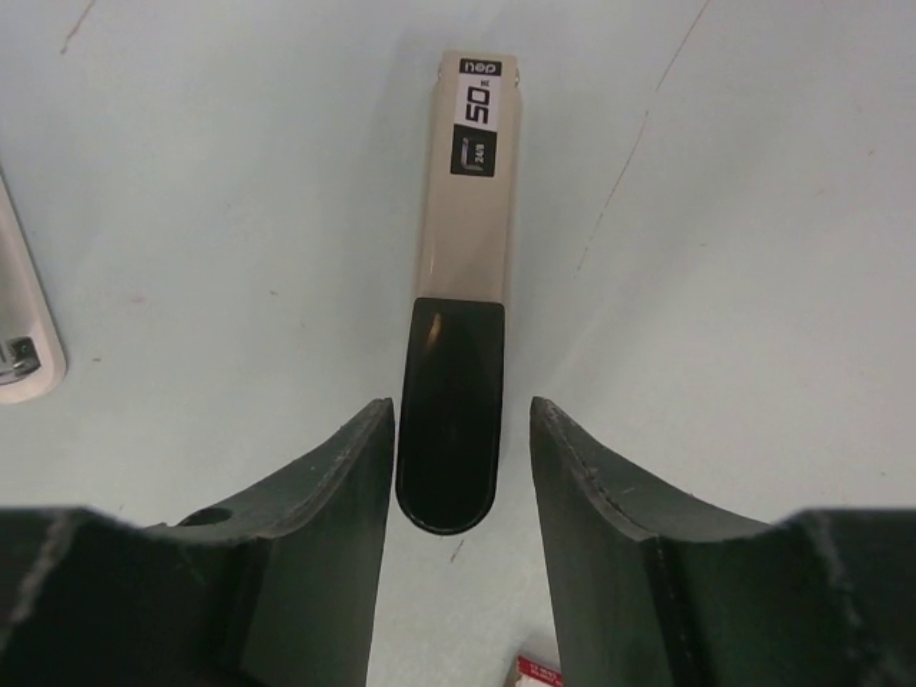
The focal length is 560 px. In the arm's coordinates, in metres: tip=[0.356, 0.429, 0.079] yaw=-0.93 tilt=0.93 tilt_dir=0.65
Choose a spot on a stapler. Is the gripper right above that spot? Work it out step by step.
Stapler: pixel (465, 258)
Going straight down, the gripper lands at: (460, 409)
Gap right in the image ≈ 0.001 m
Gap up in the image ≈ 0.044 m
Image right, in the arm's axes = (cos(yaw), sin(yaw)) = (cos(-0.93), sin(-0.93)) = (0.598, -0.802)
Image up, in the arm's axes = (-sin(yaw), cos(yaw)) = (0.802, 0.598)
Move = gap right · image right + gap up · image up = 0.001 · (0.598, -0.802) + 0.044 · (0.802, 0.598) = (0.036, 0.026) m
Goal = tip + move = (0.356, 0.429) + (0.036, 0.026) = (0.392, 0.455) m
Length of the move = √(0.036² + 0.026²) = 0.044 m
Lined up (within 0.02 m)? 0.044 ≥ 0.02, so no
